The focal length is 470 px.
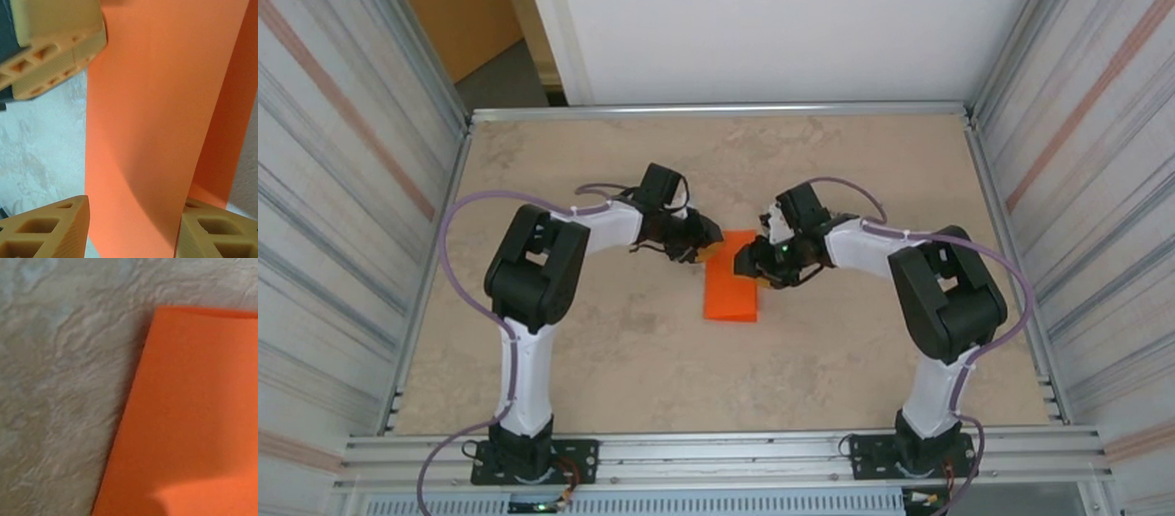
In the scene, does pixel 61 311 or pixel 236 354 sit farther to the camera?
pixel 236 354

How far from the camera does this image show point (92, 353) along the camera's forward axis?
0.067 meters

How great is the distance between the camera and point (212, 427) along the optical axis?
9.0cm

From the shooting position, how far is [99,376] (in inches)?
2.74

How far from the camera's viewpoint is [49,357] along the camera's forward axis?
6.3 centimetres

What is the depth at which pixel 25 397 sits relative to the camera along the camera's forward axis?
0.064m

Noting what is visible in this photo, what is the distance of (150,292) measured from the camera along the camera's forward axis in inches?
2.67

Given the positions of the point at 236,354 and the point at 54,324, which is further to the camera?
the point at 236,354

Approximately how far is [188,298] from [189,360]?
11mm

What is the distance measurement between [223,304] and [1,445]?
4.1 centimetres

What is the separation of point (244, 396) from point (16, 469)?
0.045m

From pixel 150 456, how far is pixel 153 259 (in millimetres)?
34

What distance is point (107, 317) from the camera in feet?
0.215

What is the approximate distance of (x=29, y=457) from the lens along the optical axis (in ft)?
0.224

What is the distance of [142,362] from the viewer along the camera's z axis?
0.073 m

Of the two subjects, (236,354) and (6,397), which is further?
(236,354)

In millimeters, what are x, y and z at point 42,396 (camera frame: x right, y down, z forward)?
(-11, 1, 65)

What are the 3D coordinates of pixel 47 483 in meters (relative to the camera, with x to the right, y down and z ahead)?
(-0.011, 0.014, 0.073)

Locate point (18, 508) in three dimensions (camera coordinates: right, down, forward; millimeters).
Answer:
(-15, 17, 71)
